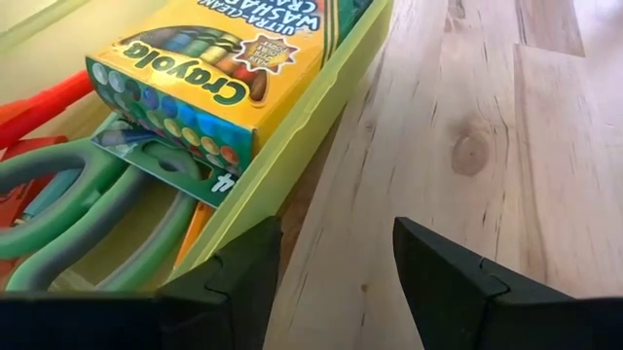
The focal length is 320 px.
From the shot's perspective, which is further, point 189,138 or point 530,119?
point 530,119

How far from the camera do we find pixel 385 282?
12.1cm

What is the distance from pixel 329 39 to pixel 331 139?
4.6cm

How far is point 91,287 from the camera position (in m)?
0.12

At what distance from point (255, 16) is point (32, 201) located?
0.12 m

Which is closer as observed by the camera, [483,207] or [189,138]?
[189,138]

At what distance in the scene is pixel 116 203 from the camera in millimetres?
120

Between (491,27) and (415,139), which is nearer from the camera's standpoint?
(415,139)

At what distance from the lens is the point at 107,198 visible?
12.0cm

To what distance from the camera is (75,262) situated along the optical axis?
0.399 ft

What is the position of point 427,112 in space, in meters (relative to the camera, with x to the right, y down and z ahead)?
(0.060, -0.035, 0.167)

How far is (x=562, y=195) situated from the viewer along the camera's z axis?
14.3 centimetres

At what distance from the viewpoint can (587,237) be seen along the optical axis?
0.13 m

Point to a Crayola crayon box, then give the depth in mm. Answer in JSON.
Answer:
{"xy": [214, 78], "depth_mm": 114}

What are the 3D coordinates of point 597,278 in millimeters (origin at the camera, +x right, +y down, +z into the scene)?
(112, 40, 123)

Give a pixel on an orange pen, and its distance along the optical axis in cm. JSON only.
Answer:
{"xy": [39, 108], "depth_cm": 13.9}

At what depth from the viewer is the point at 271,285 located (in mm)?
88

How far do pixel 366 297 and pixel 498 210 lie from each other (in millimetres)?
72

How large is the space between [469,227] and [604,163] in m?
0.08
